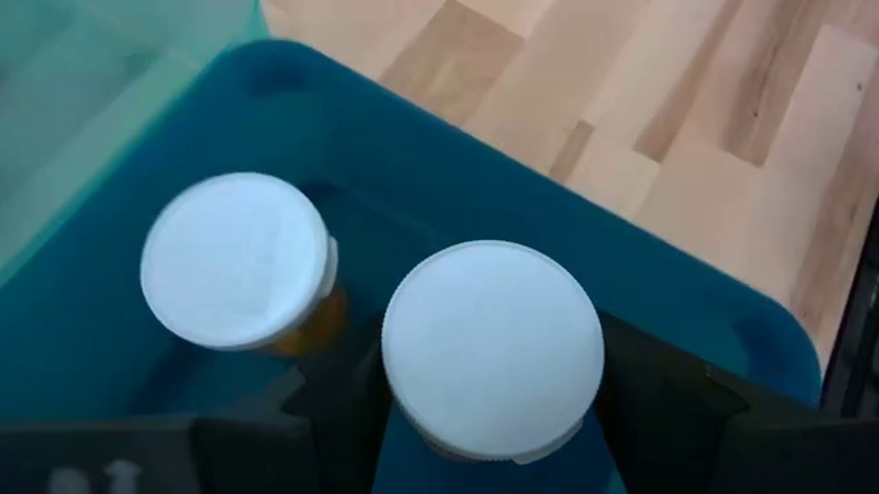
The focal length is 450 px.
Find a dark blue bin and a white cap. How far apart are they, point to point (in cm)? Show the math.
Dark blue bin: at (414, 190), depth ≈ 17.3 cm
White cap: at (492, 342), depth ≈ 9.4 cm
Difference across the image ≈ 4.8 cm
Depth difference = 17.3 - 9.4 = 7.9 cm
Straight-line distance = √(difference across the image² + depth difference²) = √(4.8² + 7.9²) = 9.2 cm
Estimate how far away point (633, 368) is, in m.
0.078
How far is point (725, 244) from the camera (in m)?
0.204
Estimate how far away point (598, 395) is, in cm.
9.2
